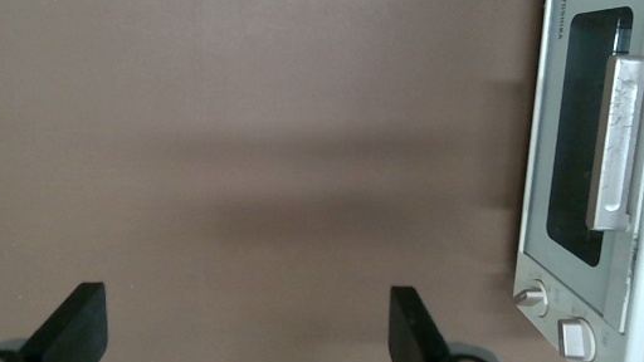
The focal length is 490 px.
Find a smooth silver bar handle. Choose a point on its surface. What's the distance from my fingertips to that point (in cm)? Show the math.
Where the fingertips would meet: at (256, 286), depth ≈ 15.5 cm
Smooth silver bar handle: at (623, 141), depth ≈ 36.2 cm
Ahead = object depth − fingertip depth = 36.2 − 15.5 = 20.7 cm
Right of the fingertips ≈ 26.3 cm
Down from the fingertips ≈ -3.7 cm
Straight-line distance = √(ahead² + right² + down²) = √(20.7² + 26.3² + (-3.7)²) = 33.7 cm
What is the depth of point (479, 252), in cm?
57.4
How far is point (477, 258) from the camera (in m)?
0.575
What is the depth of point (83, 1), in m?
0.528
